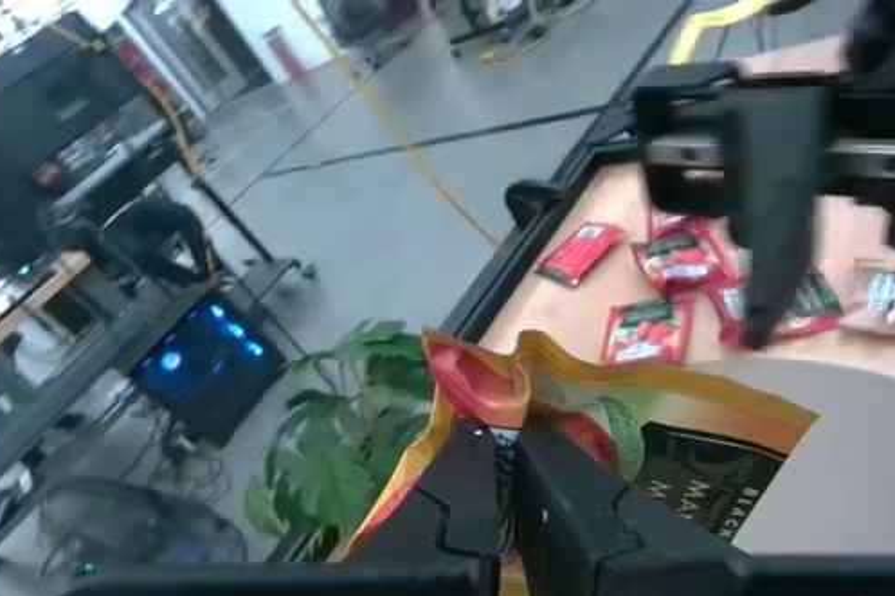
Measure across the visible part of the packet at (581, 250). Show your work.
Real size ~ 7.6 cm
Opposite edges: (553, 279), (609, 223)
Size in the image = sqrt((609 - 553)**2 + (279 - 223)**2) = 79 px
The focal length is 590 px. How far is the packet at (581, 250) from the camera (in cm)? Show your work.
Distance from the camera = focal length * real size / size in the image = 590 * 7.6 / 79 = 56.8 cm
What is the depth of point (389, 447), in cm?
37.0
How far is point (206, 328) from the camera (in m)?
2.527
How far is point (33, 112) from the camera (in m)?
2.391
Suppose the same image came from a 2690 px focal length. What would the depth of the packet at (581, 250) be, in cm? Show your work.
Distance from the camera = focal length * real size / size in the image = 2690 * 7.6 / 79 = 258.8 cm
